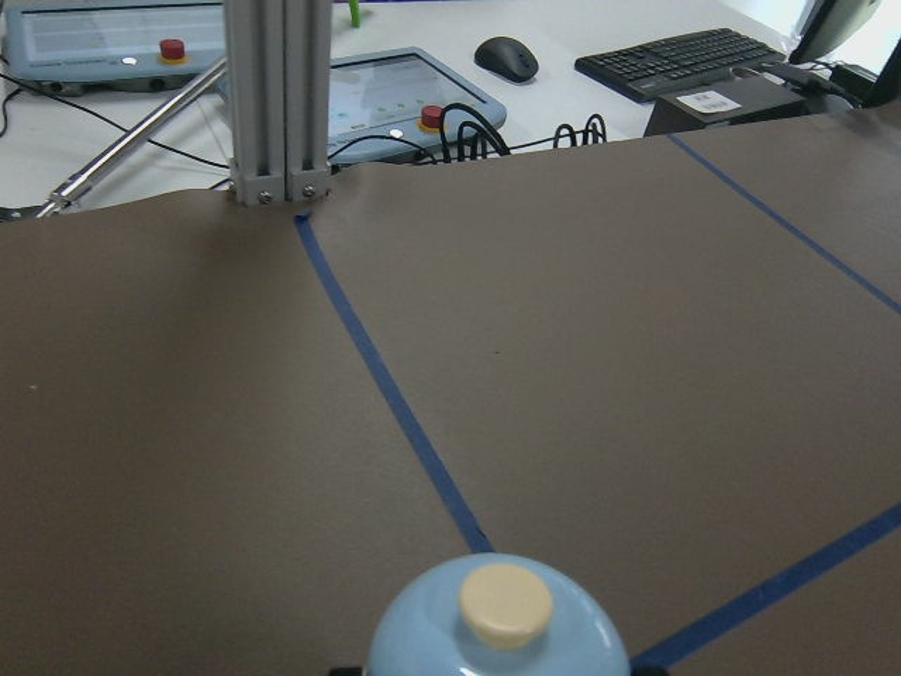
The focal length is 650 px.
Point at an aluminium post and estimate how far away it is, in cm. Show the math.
Location: (278, 100)
Edges: (230, 102), (327, 102)
Span in the image = 327 - 230 = 97 px
Real span ≈ 5.7 cm
Distance from the camera = focal length × real span / span in the image = 650 × 5.7 / 97 = 38.2 cm
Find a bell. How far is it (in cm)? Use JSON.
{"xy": [496, 634], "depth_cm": 14.2}
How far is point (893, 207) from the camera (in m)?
0.552
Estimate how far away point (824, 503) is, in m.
0.296
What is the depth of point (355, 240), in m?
0.383
